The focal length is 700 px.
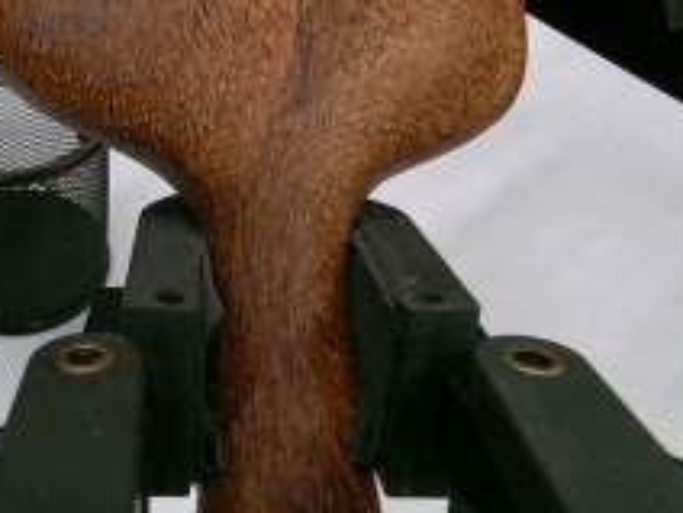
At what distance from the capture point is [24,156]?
0.273 m

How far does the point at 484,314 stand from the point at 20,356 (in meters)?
0.220

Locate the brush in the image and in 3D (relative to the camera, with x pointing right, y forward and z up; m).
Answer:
(249, 62), at (-0.013, 0.098, 0.027)

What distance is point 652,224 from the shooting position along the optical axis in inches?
17.29

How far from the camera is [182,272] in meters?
0.086

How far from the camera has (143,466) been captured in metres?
0.064

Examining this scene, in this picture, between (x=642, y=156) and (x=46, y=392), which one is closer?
(x=46, y=392)

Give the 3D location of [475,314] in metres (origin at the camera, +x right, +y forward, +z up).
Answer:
(0.015, 0.083, -0.007)

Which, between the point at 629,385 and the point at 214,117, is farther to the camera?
the point at 629,385

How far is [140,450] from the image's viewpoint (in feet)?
0.200

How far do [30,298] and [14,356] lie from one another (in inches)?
1.07

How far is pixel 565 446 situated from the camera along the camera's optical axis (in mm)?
65

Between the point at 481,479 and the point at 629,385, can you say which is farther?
the point at 629,385

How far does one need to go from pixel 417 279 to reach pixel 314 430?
23 millimetres

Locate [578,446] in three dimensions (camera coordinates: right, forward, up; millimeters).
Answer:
(20, 66, -17)

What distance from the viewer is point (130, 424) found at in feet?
0.202

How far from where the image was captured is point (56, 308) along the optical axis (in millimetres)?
281

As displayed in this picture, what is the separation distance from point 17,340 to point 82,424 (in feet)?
0.809
